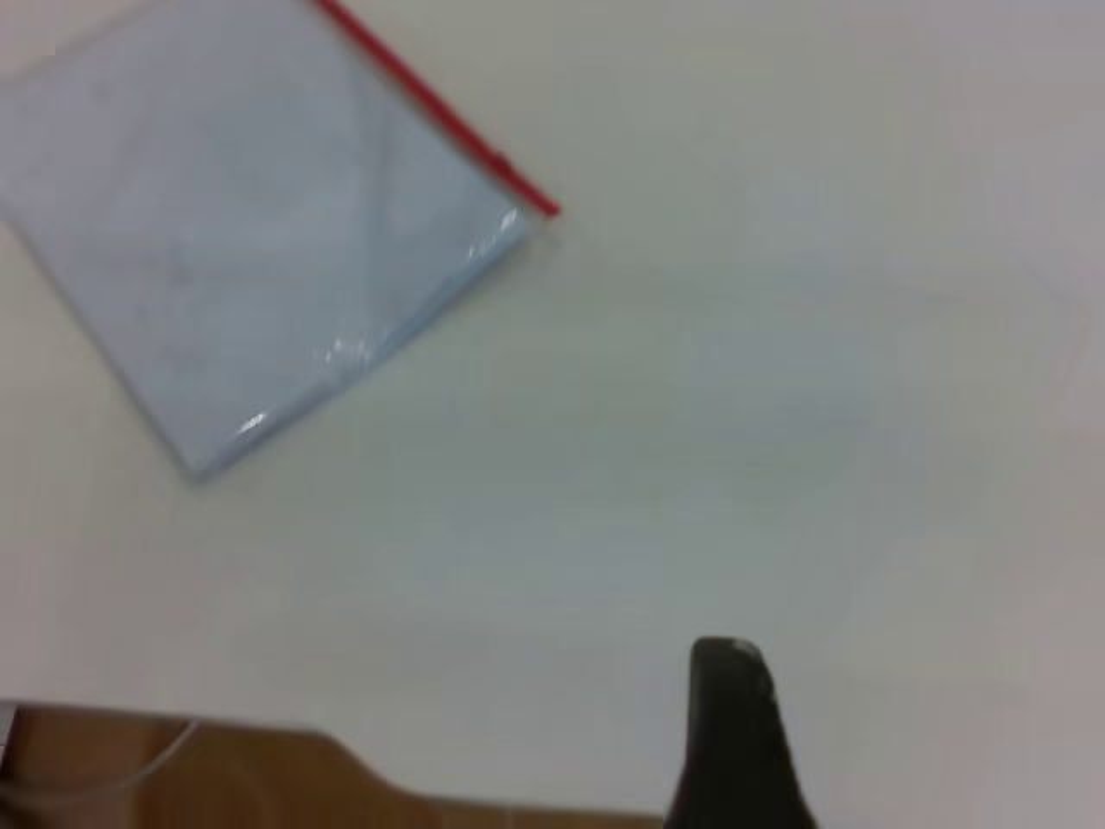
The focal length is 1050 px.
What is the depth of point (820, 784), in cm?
44.6
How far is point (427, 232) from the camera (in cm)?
57.8
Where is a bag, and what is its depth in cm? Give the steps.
Location: (259, 227)
Edge pixels: (71, 307), (408, 66)
Span in the image = √((408 − 71)² + (307 − 66)²) = 414 px
Real span ≈ 23.5 cm
Depth = focal length × real span ÷ span in the image = 1050 × 23.5 ÷ 414 = 59.6 cm
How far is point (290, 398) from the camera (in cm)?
54.3
